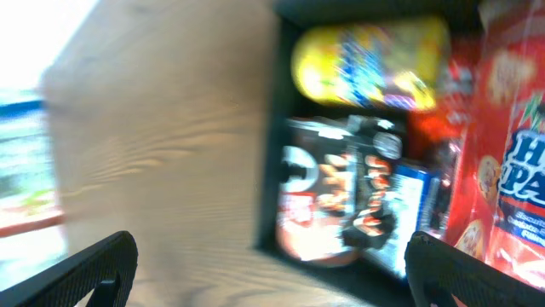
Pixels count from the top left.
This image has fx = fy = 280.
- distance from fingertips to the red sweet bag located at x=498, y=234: 9 cm
